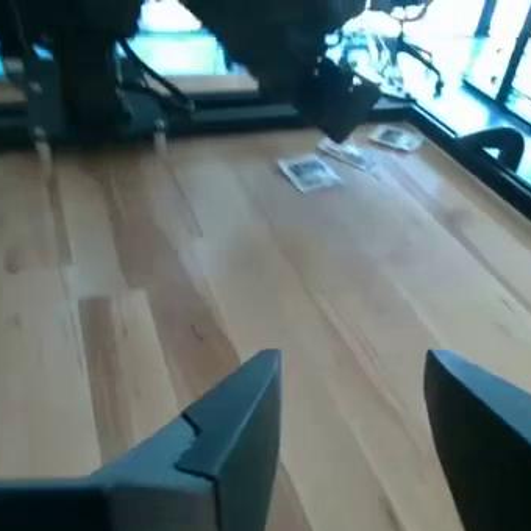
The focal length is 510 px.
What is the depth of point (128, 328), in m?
0.325
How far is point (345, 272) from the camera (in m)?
0.395
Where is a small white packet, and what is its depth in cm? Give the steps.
Position in the image: (388, 135)
Edges: (375, 131), (419, 145)
Size in pixels = sqrt((419 - 375)^2 + (145 - 131)^2) = 46 px
Real size ≈ 5.6 cm
Depth = focal length * real size / size in pixels = 510 * 5.6 / 46 = 62.1 cm
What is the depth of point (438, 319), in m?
0.368
